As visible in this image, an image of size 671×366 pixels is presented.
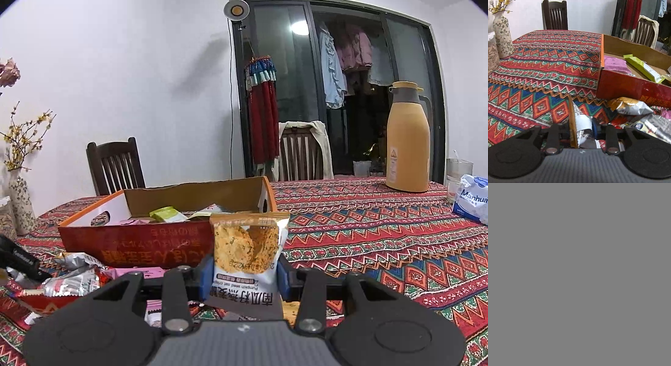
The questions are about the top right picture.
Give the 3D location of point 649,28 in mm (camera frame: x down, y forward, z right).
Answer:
(-934, 1079, 1006)

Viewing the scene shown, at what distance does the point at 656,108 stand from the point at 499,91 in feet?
1.231

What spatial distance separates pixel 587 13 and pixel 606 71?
5.792 ft

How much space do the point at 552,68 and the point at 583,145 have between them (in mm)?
215

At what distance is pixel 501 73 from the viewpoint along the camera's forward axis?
0.253 meters

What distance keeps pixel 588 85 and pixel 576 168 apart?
196mm

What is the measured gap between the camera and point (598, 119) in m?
0.175

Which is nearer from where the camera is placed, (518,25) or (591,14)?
(518,25)

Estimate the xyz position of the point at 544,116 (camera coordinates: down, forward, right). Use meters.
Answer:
(0.044, 0.172, -0.061)

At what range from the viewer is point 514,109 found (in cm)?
17.6

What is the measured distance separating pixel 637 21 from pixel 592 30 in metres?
0.816

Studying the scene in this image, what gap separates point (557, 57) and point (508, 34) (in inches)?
9.01

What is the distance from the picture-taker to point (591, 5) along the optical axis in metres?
1.273

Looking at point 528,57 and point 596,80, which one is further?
point 528,57

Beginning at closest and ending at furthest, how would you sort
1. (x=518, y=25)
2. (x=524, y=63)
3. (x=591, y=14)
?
(x=524, y=63), (x=518, y=25), (x=591, y=14)

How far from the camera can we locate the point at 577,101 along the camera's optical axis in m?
0.198

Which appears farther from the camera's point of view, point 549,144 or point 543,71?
point 543,71

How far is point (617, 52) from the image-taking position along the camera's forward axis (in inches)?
13.42

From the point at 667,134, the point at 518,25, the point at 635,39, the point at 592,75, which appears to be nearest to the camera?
the point at 667,134

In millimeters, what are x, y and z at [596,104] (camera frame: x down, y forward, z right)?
(25, 197, 32)

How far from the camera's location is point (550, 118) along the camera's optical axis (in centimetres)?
17.2

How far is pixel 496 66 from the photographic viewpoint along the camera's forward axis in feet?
0.881

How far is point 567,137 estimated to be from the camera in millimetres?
95
